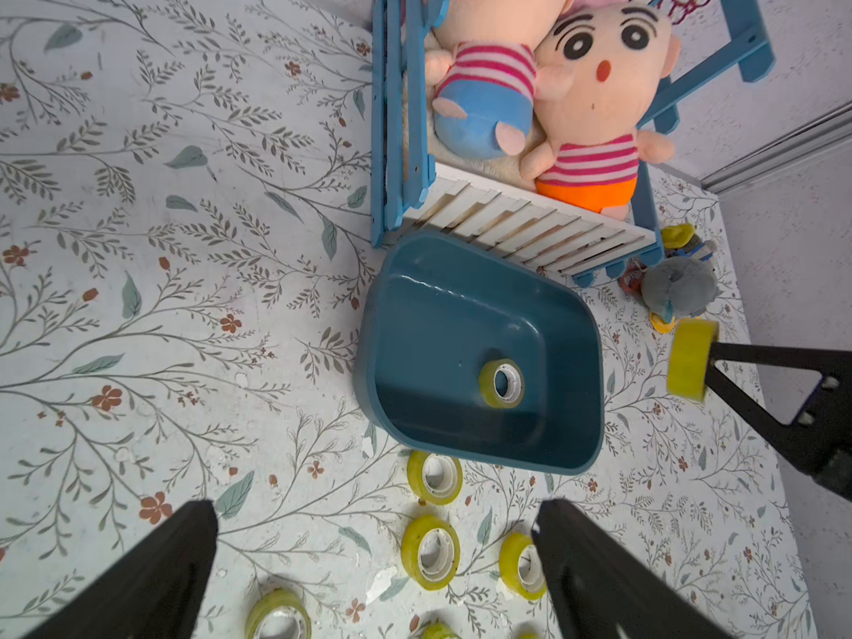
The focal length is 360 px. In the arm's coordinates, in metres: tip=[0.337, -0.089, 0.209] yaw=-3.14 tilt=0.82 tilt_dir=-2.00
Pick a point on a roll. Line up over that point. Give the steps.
Roll: pixel (430, 547)
Spot straight below the gripper: (277, 452)
Error right in the picture ≈ 0.135 m
Error up in the picture ≈ -0.079 m
Picture right, in the arm's axes = (cos(yaw), sin(yaw)) = (cos(-3.14), sin(-3.14)) = (-1.000, -0.002)
Picture up, in the arm's axes = (-sin(yaw), cos(yaw)) = (0.002, -1.000)
Move = error right × picture right + error up × picture up = 0.135 × (-1.000, -0.002) + (-0.079) × (0.002, -1.000) = (-0.135, 0.079) m
New position = tip + move = (0.337, -0.089) + (-0.135, 0.079) = (0.202, -0.010) m
Distance to move = √((-0.135)² + 0.079²) = 0.156 m
Lined up to begin with (within 0.02 m)? 0.156 ≥ 0.02, so no
